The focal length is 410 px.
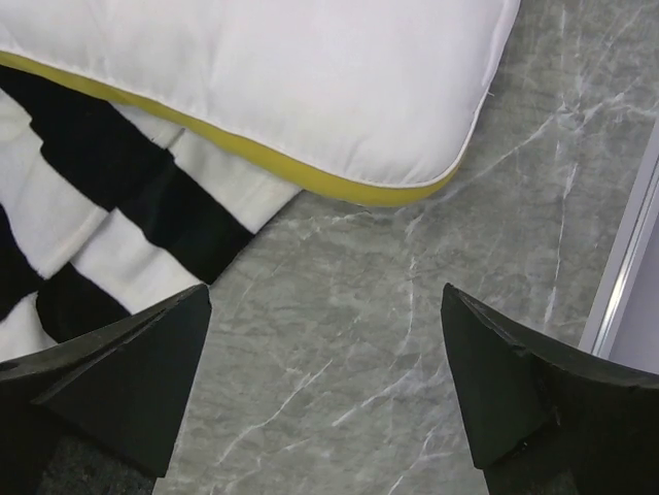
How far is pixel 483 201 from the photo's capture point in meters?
0.35

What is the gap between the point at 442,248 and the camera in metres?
0.35

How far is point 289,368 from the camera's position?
1.124 feet

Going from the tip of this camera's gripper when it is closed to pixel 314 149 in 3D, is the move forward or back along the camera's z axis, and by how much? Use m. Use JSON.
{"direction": "forward", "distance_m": 0.104}

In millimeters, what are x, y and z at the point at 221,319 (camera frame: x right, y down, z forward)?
(-96, 61, 336)

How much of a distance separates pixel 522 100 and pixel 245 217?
25.7cm

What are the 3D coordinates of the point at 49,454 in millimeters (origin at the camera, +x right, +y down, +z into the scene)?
(-50, 36, 69)

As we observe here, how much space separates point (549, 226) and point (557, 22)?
0.18 metres

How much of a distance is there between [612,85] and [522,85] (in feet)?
0.28

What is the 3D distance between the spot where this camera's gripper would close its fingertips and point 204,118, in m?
0.17

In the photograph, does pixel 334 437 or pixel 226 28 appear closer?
pixel 226 28

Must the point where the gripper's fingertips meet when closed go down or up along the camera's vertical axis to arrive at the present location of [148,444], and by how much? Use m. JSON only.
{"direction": "down", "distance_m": 0.033}

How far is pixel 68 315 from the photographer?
311 millimetres

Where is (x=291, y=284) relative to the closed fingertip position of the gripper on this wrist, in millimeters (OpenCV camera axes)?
(-33, 14, 190)

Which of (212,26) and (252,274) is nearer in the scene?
(212,26)

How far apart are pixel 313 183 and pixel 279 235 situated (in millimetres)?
80

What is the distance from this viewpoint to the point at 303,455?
0.35m

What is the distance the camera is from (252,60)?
0.791ft

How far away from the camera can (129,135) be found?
30.6cm

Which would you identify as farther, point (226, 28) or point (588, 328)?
point (588, 328)

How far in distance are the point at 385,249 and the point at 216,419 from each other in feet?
0.66

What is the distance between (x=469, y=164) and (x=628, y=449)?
1.032ft

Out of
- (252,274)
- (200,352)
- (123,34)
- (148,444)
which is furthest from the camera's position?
(252,274)

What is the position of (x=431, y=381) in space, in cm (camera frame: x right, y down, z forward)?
(8.2, 11.9, 35.3)

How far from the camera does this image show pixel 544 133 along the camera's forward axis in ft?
1.15

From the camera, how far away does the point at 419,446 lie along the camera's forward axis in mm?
356

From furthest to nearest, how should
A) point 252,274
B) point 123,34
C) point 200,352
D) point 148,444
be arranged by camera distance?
point 252,274 > point 123,34 > point 200,352 > point 148,444
